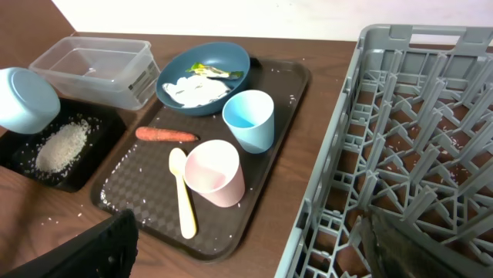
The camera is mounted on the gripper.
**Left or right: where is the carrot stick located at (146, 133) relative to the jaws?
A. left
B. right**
A. left

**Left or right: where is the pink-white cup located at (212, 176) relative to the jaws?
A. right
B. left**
B. left

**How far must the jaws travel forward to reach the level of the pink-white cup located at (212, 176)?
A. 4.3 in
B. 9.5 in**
B. 9.5 in

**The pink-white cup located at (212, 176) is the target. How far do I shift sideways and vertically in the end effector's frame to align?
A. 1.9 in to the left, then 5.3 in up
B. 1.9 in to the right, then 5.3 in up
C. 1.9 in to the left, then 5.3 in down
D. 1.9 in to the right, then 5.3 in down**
C. 1.9 in to the left, then 5.3 in down

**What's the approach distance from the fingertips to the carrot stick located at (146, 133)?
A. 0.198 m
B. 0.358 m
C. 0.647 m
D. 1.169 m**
B. 0.358 m

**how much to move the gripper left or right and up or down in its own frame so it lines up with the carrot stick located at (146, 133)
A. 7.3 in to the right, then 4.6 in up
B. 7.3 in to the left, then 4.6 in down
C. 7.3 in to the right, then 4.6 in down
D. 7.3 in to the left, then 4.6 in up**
B. 7.3 in to the left, then 4.6 in down

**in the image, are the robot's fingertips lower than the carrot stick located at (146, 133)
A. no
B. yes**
B. yes

